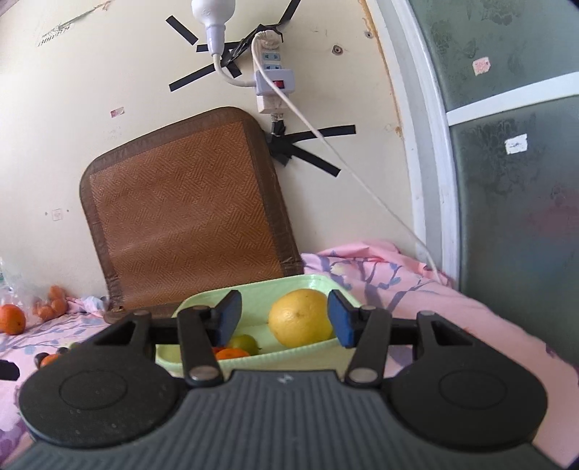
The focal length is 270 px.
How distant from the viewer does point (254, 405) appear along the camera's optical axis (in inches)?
1.81

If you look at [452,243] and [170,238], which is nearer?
[452,243]

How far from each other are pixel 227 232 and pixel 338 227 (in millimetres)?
200

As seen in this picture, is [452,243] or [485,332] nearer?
[485,332]

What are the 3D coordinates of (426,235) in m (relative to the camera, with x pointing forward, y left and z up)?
(0.465, -0.274, -0.007)

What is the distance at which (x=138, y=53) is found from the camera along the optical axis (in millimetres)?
408

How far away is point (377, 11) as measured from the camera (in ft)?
1.325

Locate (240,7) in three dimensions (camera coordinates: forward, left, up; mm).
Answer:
(410, 88, 464)

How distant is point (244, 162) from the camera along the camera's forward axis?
1.444 feet

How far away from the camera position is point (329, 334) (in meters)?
0.227

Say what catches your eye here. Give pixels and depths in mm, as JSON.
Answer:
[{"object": "brown mat", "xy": [181, 213], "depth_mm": 446}, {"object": "small green fruit", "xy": [246, 342], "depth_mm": 229}]

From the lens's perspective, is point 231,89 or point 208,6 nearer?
point 208,6

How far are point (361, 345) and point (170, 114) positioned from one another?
1.639ft

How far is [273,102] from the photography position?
1.360ft

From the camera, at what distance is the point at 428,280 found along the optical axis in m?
0.356

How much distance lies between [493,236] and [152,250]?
1.840 feet

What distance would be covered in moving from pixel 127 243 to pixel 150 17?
49.3 centimetres

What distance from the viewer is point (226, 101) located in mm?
441
